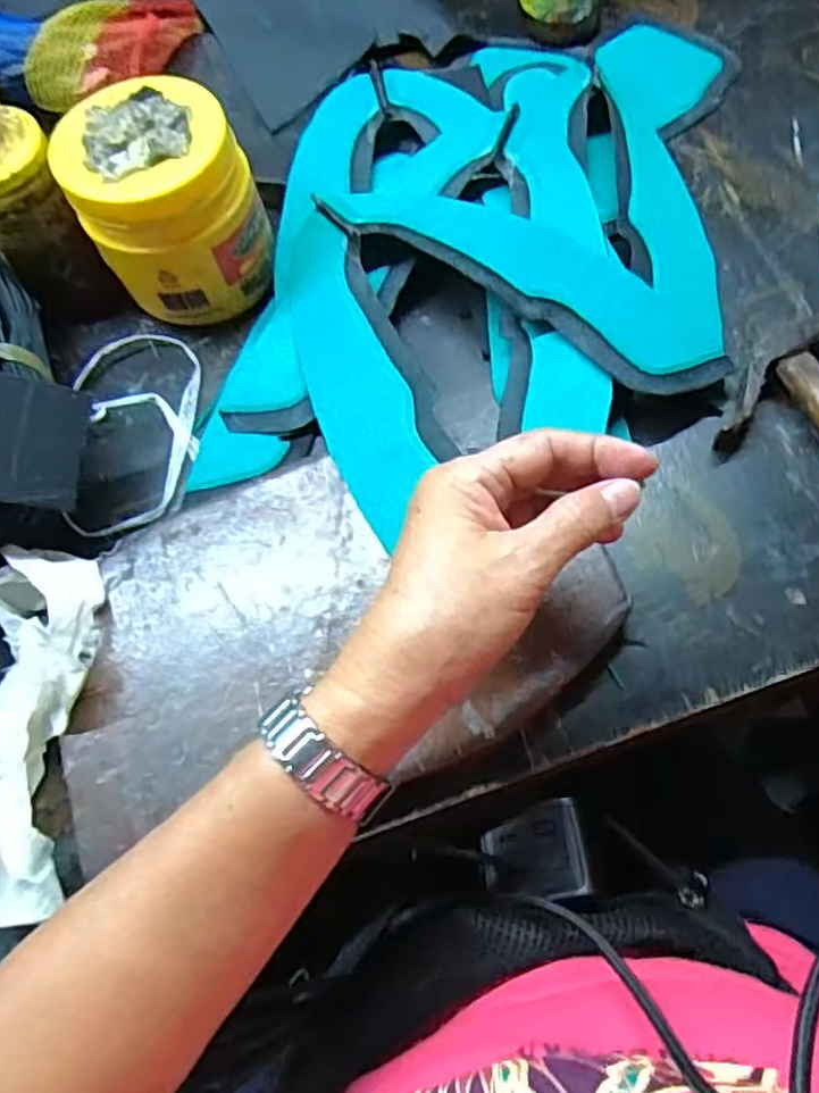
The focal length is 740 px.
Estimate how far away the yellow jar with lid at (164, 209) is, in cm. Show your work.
Opposite edges: (110, 85), (227, 321)
Actual size ≈ 14.9 cm
Apparent size = sqrt((227 - 110)^2 + (321 - 85)^2) = 263 px
Distance = focal length * actual size / apparent size = 740 * 14.9 / 263 = 41.9 cm
